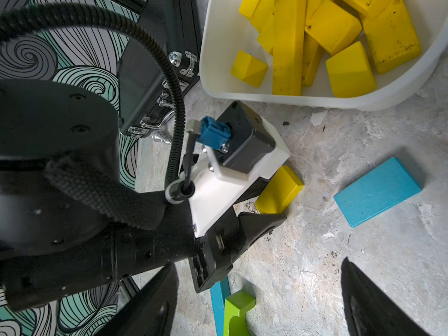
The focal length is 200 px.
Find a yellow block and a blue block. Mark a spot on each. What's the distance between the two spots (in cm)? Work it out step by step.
Yellow block: pixel (284, 187), depth ~ 22.5 cm
Blue block: pixel (388, 185), depth ~ 16.0 cm
Gap across the image ~ 7.3 cm
Depth gap = 22.5 - 16.0 = 6.5 cm
Straight-line distance = sqrt(gap across the image**2 + depth gap**2) = sqrt(7.3**2 + 6.5**2) = 9.8 cm
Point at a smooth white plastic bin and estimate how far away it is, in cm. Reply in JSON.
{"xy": [436, 2], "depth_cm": 15.4}
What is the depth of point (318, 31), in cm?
18.7
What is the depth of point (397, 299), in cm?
16.3
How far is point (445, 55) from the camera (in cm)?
15.2
